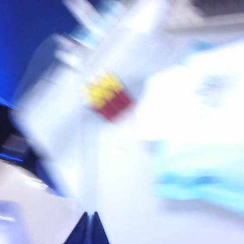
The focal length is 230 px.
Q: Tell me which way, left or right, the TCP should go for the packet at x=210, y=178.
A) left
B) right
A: B
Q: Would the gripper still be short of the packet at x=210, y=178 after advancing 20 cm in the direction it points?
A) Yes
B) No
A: B
